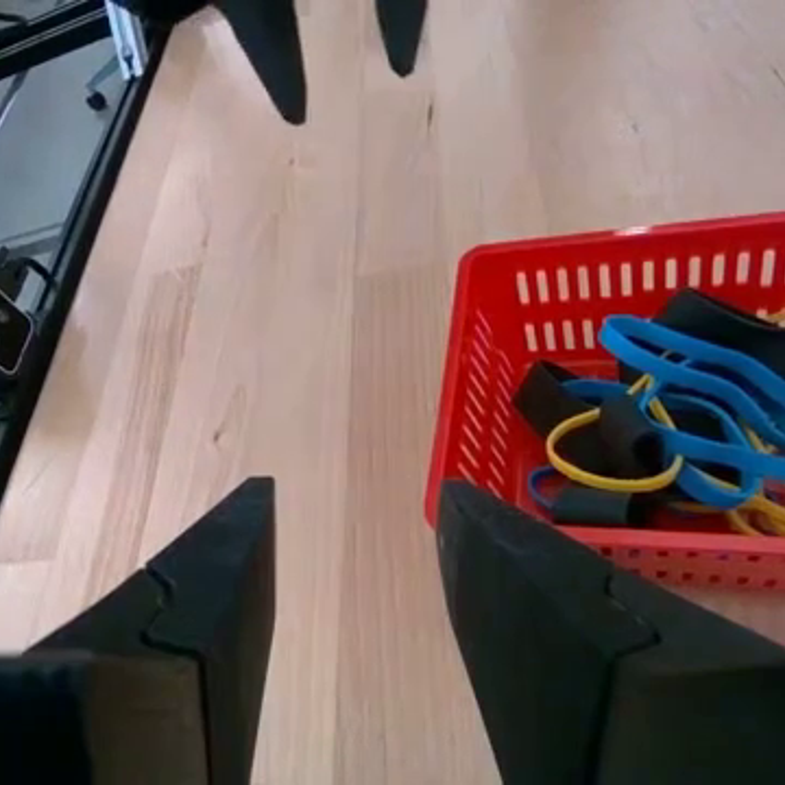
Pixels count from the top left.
(1) Horizontal and vertical move so the jaws point at the red basket at (541, 286), in cm?
Solution: 7.8 cm to the right / 0.0 cm up.
(2) find the forward offset of the red basket at (541, 286) from the fingertips along the tool axis
Use cm.
Solution: ~16.0 cm.
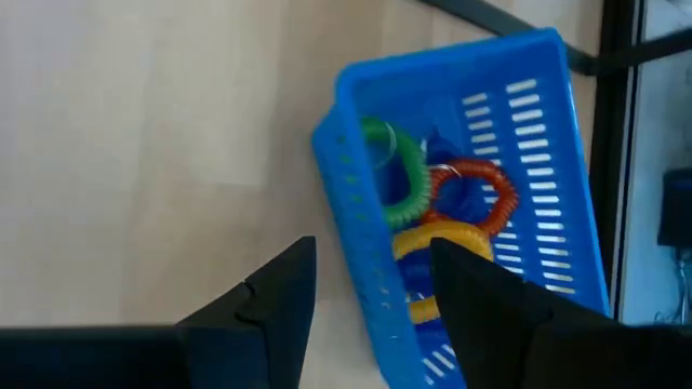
(3) Horizontal and vertical move so the jaws point at the blue basket at (479, 95), in cm?
Solution: 5.8 cm to the right / 4.0 cm up.
(4) find the forward offset of the blue basket at (479, 95) from the fingertips along the tool axis
Use cm.
Solution: ~8.9 cm.
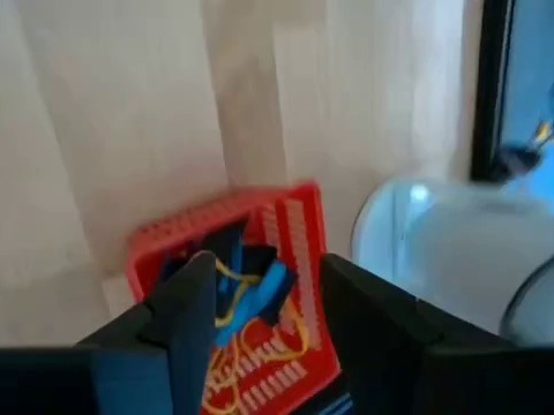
(5) Horizontal and vertical move so the jaws point at the red basket at (278, 384), in cm?
Solution: 1.9 cm to the right / 15.5 cm down.
(6) find the forward offset of the red basket at (278, 384) from the fingertips along the tool axis
Use cm.
Solution: ~10.8 cm.
